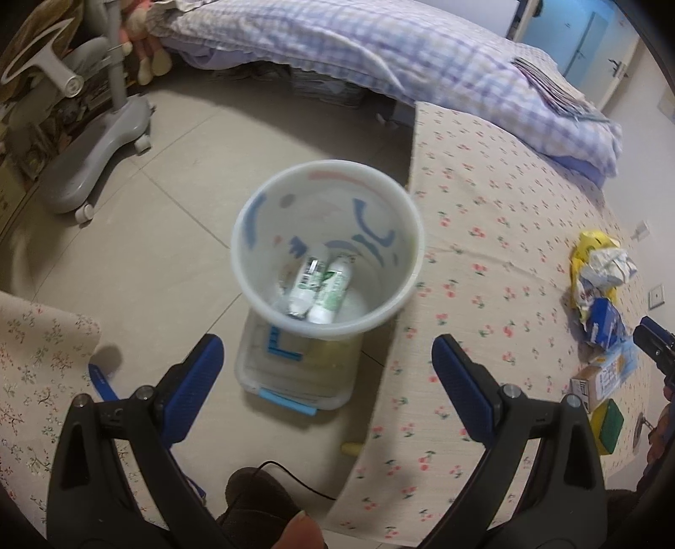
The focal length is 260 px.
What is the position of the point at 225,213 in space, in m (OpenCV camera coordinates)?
(-0.254, -0.131, 0.602)

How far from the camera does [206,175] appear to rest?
65.0cm

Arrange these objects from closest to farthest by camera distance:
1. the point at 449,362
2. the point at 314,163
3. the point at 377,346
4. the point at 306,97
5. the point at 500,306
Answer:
the point at 449,362
the point at 500,306
the point at 314,163
the point at 377,346
the point at 306,97

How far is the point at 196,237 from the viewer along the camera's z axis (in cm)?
56.7

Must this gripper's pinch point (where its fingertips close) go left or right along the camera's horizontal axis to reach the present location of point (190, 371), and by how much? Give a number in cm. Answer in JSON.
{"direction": "left", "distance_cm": 4.9}

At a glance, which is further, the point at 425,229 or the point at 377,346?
the point at 377,346

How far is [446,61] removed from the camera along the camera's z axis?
37.0 centimetres

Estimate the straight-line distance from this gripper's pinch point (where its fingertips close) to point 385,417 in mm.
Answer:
111

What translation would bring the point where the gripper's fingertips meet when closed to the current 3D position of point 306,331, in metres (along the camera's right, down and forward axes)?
(-0.017, 0.017, 0.073)

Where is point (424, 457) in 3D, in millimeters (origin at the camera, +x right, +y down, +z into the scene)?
(78, 154, 157)

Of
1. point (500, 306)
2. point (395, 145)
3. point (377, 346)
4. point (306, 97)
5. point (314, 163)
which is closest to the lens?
point (500, 306)

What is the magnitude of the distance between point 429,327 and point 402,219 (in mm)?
114

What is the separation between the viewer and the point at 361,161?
28.20 inches

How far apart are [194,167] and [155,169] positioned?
150mm

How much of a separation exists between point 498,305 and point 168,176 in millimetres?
833

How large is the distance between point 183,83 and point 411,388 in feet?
4.810

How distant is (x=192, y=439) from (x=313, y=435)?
0.815ft

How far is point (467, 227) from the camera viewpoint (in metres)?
0.252

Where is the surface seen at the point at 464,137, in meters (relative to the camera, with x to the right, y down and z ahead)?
(0.213, -0.201, 0.327)

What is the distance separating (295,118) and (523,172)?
0.727m

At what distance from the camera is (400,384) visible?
0.190 meters

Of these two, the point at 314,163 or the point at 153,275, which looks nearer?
the point at 314,163

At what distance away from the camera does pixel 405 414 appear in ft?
0.577

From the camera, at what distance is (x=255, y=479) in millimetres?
330

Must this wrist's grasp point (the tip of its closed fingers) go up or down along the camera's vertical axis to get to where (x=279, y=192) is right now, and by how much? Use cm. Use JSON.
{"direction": "up", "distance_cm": 11.8}

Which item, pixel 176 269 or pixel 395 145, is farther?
pixel 395 145

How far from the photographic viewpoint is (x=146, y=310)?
0.480 m
